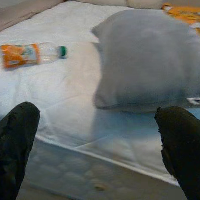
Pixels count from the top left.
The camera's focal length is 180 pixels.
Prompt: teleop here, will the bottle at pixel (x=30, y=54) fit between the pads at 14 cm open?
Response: yes

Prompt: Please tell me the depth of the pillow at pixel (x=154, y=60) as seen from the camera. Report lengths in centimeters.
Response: I'd estimate 28.4 cm.

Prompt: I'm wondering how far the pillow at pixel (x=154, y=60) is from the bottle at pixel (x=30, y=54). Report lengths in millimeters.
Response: Just about 316 mm.

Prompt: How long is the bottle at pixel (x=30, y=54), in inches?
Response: My estimate is 7.0 in.

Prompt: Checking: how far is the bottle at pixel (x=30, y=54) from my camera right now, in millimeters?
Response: 460 mm or so.

